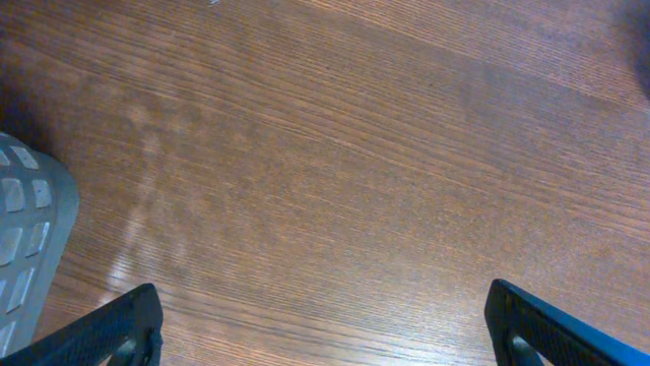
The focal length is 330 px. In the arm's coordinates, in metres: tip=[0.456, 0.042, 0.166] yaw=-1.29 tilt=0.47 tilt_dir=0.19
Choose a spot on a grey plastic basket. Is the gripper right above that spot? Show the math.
Grey plastic basket: at (39, 197)
Going straight down, the gripper lands at: (314, 228)
Error right in the image ~ -0.172 m
Error up in the image ~ 0.026 m
Image right, in the arm's axes = (cos(yaw), sin(yaw)) = (cos(-1.29), sin(-1.29)) = (0.277, -0.961)
Image up, in the arm's axes = (-sin(yaw), cos(yaw)) = (0.961, 0.277)
Move = error right * image right + error up * image up = -0.172 * (0.277, -0.961) + 0.026 * (0.961, 0.277) = (-0.023, 0.172) m
New position = tip + move = (0.456, 0.042) + (-0.023, 0.172) = (0.433, 0.214) m
Length of the move = sqrt((-0.023)**2 + 0.172**2) = 0.174 m
Lined up (within 0.02 m)? 0.174 >= 0.02, so no
